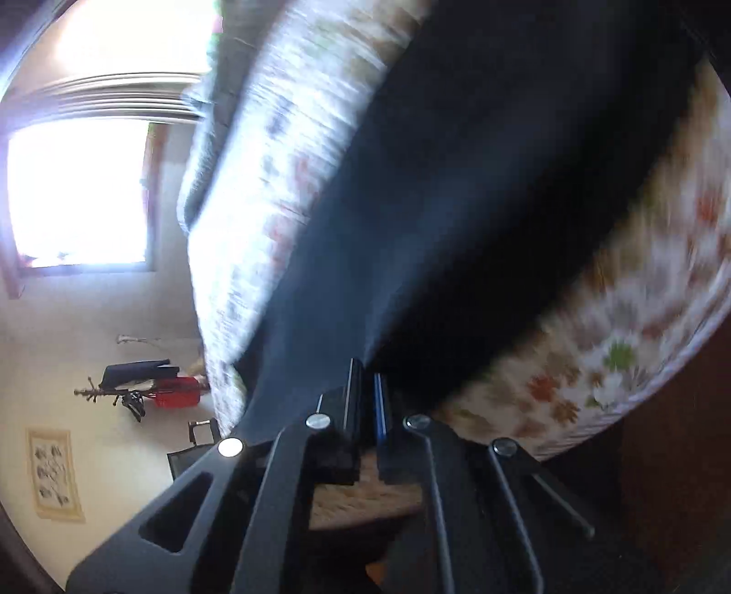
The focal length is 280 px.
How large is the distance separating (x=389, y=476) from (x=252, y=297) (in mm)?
410

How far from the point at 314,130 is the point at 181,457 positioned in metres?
2.662

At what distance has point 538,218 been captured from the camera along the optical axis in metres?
0.090

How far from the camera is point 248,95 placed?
569 millimetres

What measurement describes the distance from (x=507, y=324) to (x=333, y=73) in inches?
10.61

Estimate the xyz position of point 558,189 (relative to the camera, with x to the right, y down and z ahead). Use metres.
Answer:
(0.073, -0.042, 0.082)

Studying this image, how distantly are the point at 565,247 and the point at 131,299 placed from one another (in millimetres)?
3044

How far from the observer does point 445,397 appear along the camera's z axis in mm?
133

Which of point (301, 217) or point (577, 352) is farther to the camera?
point (301, 217)

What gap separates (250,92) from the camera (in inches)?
21.93

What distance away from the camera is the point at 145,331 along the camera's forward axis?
2301mm

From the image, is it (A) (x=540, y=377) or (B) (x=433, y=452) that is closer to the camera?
(B) (x=433, y=452)

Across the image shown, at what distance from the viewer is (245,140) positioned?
1.780 ft

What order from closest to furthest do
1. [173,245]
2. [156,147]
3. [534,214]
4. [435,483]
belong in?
[435,483]
[534,214]
[156,147]
[173,245]

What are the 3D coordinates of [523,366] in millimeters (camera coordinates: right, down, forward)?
(70, 29, 108)

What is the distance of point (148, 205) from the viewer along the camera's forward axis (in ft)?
5.302

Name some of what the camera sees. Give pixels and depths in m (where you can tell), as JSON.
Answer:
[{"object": "chair", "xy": [193, 452], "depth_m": 1.828}, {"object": "bright window", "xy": [77, 192]}, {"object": "pants", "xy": [457, 192]}, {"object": "sheet", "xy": [616, 347]}]

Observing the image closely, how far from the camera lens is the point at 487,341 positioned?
11.6 cm
